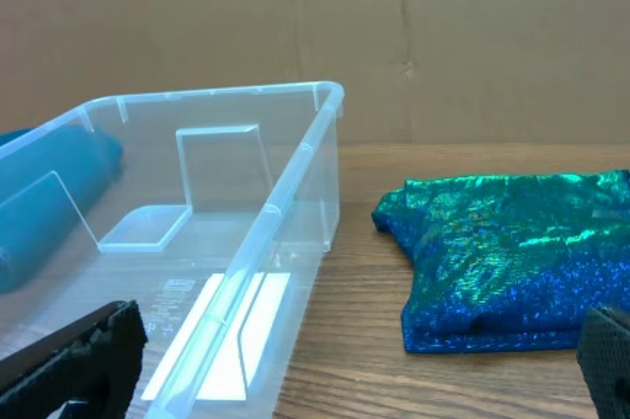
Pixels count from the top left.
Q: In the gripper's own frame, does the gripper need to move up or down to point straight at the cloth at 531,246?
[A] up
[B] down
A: [B] down
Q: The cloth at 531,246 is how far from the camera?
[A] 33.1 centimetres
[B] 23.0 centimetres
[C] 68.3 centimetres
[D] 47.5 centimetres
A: [A] 33.1 centimetres
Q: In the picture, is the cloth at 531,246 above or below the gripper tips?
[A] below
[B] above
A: [B] above
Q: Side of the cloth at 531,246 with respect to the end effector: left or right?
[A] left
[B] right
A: [B] right
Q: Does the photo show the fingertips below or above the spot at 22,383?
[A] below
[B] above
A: [B] above
